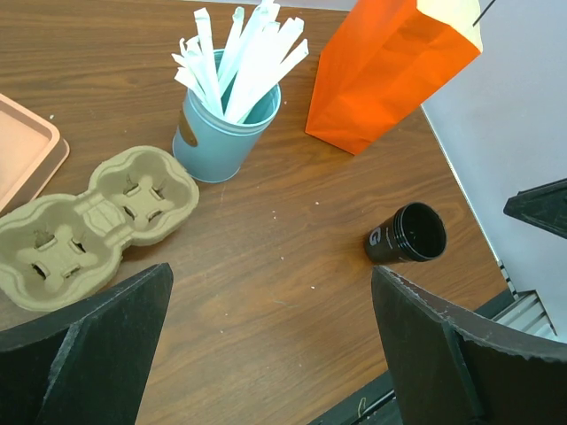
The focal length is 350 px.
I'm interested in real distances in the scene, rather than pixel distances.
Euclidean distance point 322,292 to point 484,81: 57.2 centimeters.
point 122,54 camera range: 51.7 centimeters.
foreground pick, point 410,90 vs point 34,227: Point 34,227.
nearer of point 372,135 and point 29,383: Point 29,383.
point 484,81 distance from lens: 72.1 centimeters.
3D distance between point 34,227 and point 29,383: 34.6 centimeters.
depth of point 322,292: 53.0 centimeters.
